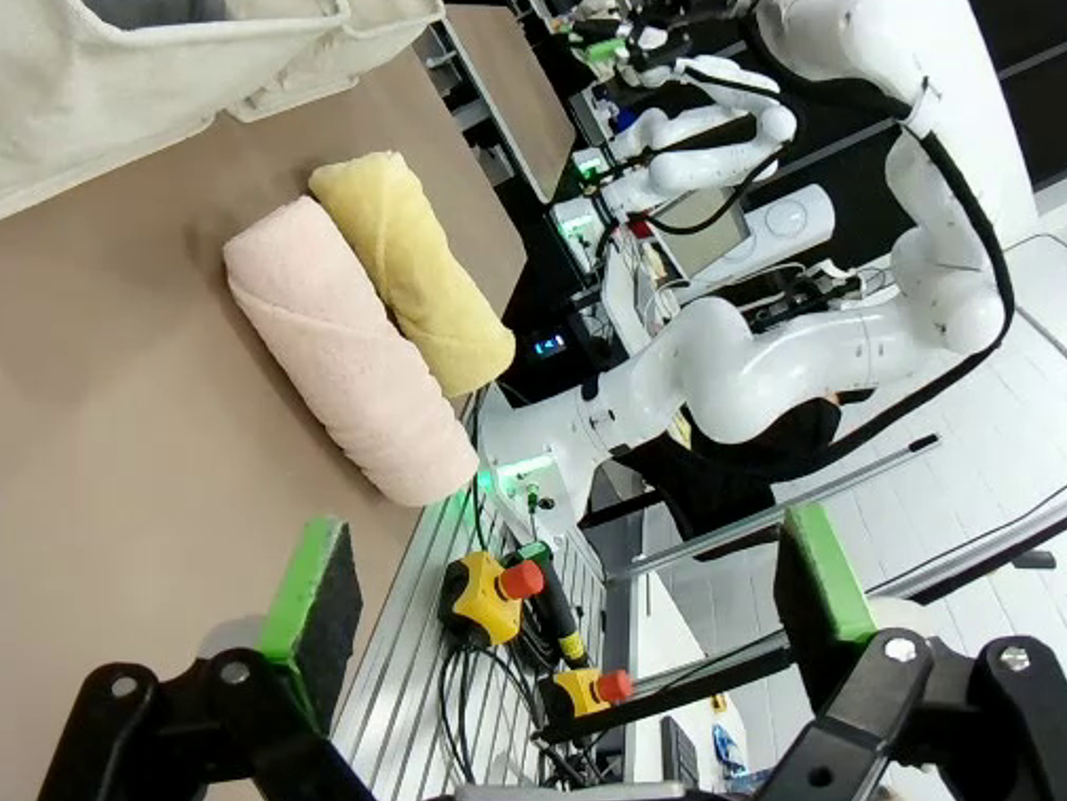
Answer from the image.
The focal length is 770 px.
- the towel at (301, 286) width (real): 7.2 centimeters
